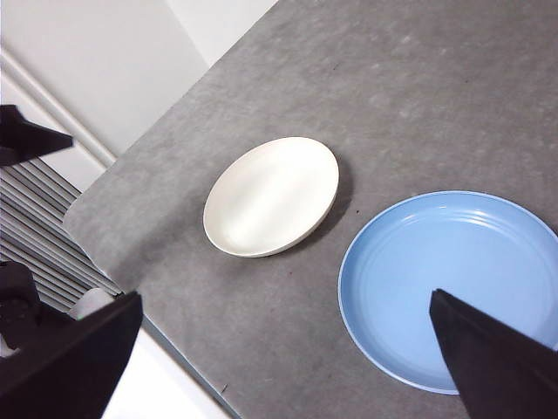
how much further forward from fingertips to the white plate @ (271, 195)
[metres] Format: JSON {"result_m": 0.415}
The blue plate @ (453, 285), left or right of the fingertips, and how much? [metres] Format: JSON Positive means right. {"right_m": 0.157}
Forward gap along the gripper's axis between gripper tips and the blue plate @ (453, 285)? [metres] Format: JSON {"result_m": 0.215}
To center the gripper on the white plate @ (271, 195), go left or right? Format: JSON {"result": "left"}
